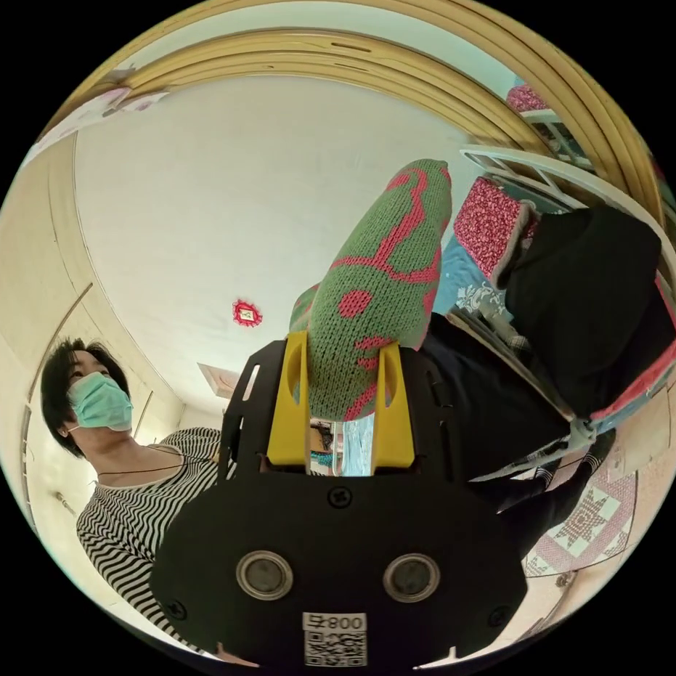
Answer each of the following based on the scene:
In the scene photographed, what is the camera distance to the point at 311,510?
0.041m

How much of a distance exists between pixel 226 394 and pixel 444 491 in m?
4.444

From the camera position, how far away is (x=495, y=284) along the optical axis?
48.5 centimetres

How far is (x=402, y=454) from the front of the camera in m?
0.061

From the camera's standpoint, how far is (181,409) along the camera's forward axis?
4156 millimetres

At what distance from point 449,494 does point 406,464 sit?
0.060 feet

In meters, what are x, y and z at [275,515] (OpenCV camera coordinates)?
(-0.017, 0.046, 0.040)

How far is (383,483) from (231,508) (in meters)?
0.043

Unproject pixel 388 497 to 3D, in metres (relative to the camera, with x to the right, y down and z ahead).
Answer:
(0.013, 0.043, 0.044)

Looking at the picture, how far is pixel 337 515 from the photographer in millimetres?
41

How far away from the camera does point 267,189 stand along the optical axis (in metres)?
0.905

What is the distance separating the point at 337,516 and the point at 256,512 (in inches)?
0.85

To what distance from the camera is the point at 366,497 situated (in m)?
0.044

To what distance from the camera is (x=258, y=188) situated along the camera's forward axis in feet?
2.937

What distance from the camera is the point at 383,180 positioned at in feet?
2.752

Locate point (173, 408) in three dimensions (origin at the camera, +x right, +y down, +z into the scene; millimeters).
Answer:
(-4305, 1810, 4077)

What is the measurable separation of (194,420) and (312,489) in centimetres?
577.8

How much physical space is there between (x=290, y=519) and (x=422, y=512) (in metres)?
0.035
